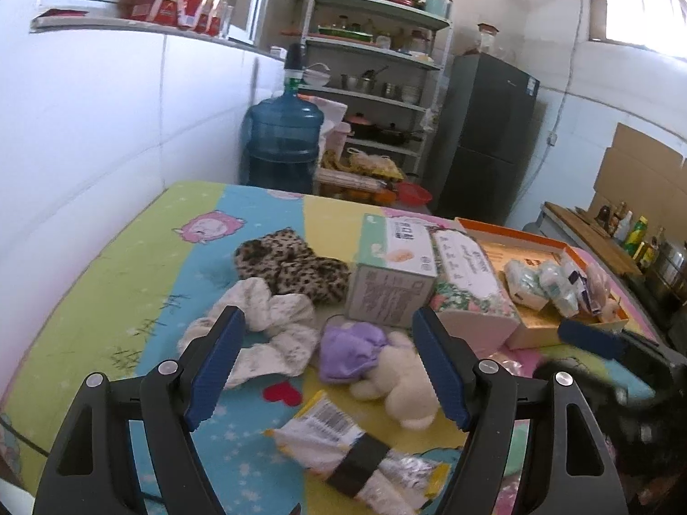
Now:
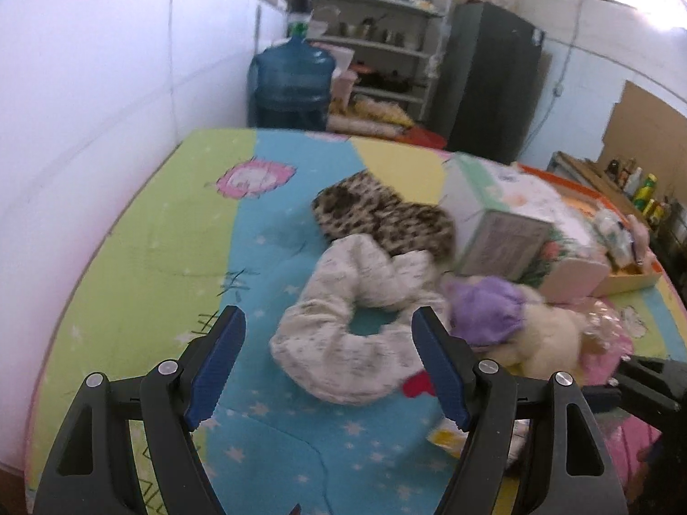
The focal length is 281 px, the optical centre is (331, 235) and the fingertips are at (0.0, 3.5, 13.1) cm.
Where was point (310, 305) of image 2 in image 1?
[207, 321]
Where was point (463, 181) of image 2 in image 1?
[358, 239]
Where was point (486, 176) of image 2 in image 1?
[382, 234]
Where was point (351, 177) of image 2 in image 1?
[274, 233]
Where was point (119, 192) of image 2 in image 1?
[108, 228]
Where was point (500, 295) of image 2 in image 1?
[361, 337]
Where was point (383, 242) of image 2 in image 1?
[279, 286]
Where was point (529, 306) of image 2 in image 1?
[389, 349]
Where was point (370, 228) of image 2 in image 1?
[272, 274]
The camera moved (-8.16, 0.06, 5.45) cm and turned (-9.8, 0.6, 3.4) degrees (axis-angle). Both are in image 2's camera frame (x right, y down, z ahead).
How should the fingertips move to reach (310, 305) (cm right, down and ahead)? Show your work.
In image 1: (207, 321)
Lens distortion: too large to triangulate
Depth by eye ≈ 14.1 cm
Right of the camera = (x - centre x) · depth / focal length = (310 - 331) · 14.1 / 281 = -1.1 cm
Down from the camera = (y - centre y) · depth / focal length = (305 - 235) · 14.1 / 281 = 3.5 cm
From the fingertips = (right, down, depth) - fingertips = (-1.1, 3.5, 14.1) - (0.0, 3.5, 13.1) = (-1.1, 0.0, 1.0) cm
Would the fingertips close on that exact spot? maybe
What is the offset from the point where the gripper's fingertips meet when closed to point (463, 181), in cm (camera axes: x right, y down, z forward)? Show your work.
In image 1: (358, 239)
Lens distortion: too large to triangulate
Depth by eye ≈ 19.9 cm
Right of the camera ≈ 10.3 cm
Down from the camera ≈ -4.2 cm
From the fingertips = (right, down, depth) - fingertips = (10.3, -4.2, 19.9) - (0.0, 3.5, 13.1) = (10.3, -7.7, 6.8) cm
Would the fingertips close on that exact spot? no
